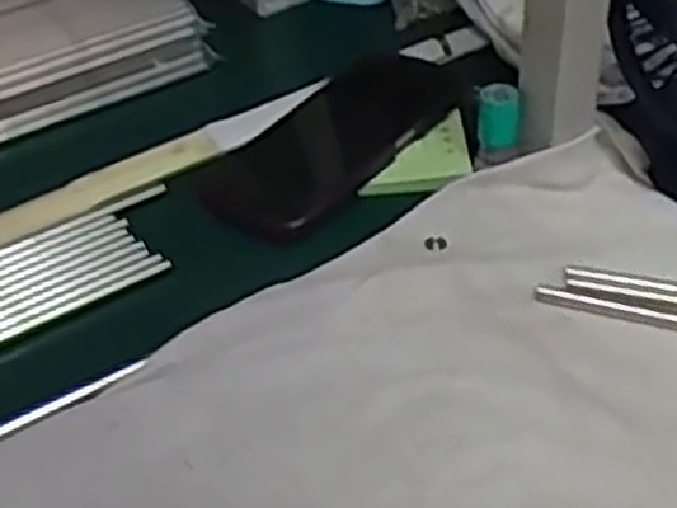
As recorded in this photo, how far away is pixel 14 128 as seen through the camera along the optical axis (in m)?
0.669

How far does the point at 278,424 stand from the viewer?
0.463 metres

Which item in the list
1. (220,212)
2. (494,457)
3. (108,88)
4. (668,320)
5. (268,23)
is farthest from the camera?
(268,23)

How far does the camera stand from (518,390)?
47.7 centimetres

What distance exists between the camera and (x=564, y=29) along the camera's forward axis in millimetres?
525

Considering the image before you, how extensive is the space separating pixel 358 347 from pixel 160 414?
0.102 metres

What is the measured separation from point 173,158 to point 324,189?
110 mm

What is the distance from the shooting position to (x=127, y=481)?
1.429ft

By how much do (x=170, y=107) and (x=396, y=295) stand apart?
26.7 centimetres

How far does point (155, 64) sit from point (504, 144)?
26.3 centimetres

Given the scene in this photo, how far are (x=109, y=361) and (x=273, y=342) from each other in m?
0.081

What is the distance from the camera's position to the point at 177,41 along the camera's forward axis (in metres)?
0.700

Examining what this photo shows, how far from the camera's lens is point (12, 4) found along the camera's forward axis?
727mm

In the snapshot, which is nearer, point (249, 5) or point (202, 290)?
point (202, 290)

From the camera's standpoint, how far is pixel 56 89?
662 mm

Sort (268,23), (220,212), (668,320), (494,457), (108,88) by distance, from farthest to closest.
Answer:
1. (268,23)
2. (108,88)
3. (220,212)
4. (668,320)
5. (494,457)

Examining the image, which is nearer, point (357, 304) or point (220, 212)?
point (357, 304)

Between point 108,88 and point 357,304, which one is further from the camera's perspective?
point 108,88

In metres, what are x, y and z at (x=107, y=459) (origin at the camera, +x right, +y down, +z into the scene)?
(-0.103, 0.091, 0.446)

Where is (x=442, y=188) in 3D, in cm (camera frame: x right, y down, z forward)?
(5.7, -3.6, 57.3)

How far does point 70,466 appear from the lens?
44.3 cm

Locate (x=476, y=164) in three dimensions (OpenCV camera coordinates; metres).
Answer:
(0.077, -0.050, 0.580)

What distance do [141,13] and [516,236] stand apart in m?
0.319
